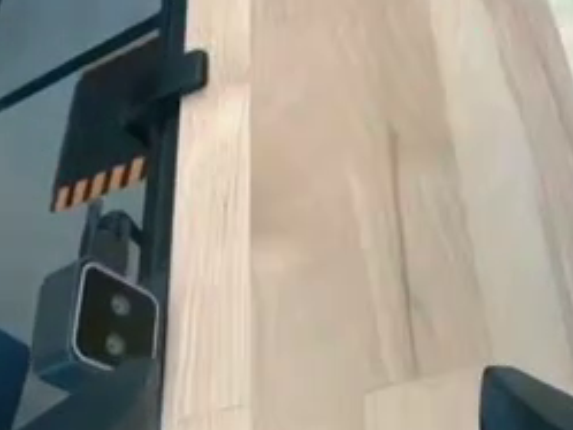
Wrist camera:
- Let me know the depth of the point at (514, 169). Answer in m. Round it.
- 0.27 m.
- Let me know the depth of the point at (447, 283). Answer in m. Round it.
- 0.26 m.
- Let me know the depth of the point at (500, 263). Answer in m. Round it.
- 0.26 m.
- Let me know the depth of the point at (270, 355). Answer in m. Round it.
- 0.29 m.
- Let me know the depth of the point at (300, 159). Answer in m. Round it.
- 0.33 m.
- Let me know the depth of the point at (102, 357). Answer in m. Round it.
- 0.28 m.
